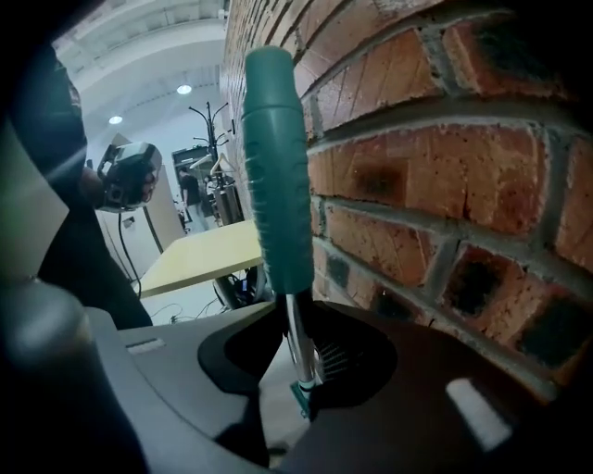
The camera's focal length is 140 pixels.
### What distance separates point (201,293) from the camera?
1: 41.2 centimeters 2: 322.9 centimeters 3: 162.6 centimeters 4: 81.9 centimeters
3

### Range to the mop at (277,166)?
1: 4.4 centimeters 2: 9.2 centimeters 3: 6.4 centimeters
3

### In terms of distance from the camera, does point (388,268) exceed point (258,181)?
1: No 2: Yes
2

